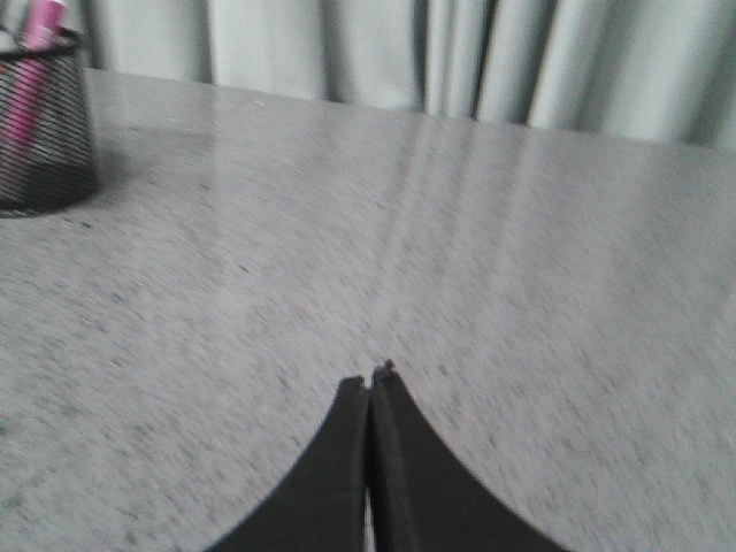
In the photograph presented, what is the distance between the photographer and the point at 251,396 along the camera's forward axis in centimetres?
22.5

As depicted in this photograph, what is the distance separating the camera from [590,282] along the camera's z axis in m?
0.322

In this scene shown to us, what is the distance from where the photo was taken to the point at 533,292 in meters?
0.308

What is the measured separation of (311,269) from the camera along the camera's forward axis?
0.311 meters

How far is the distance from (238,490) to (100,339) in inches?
4.07

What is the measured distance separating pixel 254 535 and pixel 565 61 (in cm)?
61.2

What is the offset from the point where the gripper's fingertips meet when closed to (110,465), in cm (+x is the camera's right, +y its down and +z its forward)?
(-8.9, 3.6, 7.5)

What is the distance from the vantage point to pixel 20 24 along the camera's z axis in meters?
0.352

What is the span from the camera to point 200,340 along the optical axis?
25.1 cm

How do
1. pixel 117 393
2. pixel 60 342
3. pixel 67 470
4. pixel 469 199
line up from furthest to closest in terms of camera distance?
1. pixel 469 199
2. pixel 60 342
3. pixel 117 393
4. pixel 67 470

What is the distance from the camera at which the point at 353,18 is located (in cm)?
62.3

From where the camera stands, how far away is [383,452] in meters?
0.084

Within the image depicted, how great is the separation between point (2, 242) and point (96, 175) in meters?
0.080

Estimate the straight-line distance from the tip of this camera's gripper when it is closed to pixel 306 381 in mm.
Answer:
122

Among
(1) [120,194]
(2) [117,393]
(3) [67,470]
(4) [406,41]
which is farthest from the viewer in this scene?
(4) [406,41]

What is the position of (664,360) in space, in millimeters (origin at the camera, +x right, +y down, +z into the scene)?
(136, 45, 264)

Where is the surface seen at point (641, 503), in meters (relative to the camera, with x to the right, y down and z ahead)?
(0.092, 0.082, 0.195)

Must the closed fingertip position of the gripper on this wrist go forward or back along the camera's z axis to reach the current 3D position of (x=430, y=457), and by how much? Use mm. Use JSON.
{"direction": "back", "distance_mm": 36}

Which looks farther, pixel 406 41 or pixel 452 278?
pixel 406 41

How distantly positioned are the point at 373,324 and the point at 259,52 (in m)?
0.445

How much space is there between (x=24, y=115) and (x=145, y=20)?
1.145ft

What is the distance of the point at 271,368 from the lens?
0.784 ft

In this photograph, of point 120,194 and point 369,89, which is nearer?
point 120,194

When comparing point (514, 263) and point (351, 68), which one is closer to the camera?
point (514, 263)

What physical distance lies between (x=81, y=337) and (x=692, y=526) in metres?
0.247

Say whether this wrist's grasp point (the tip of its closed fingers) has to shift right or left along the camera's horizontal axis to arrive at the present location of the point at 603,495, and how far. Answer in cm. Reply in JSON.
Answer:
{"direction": "right", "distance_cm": 7.9}

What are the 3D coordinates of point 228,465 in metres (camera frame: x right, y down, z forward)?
(-0.050, 0.069, 0.196)
